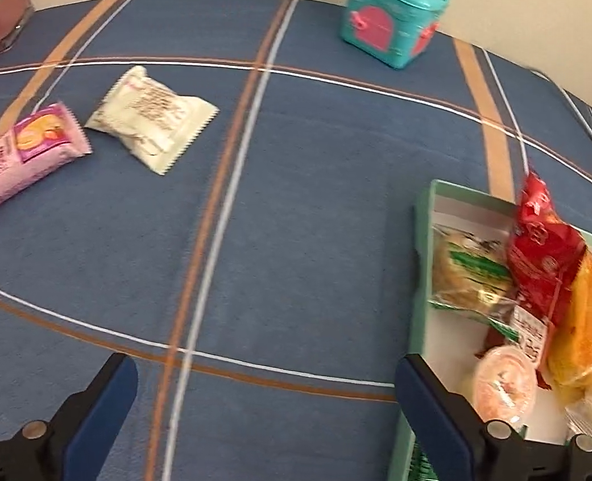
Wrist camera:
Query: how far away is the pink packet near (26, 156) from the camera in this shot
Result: 18.4 cm
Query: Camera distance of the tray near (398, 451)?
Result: 15.6 cm
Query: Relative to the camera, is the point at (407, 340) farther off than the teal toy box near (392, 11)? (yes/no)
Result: no
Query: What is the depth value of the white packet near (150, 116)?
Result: 22.1 cm
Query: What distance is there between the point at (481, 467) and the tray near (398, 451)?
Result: 11.6 cm
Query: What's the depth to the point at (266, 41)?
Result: 29.0 cm
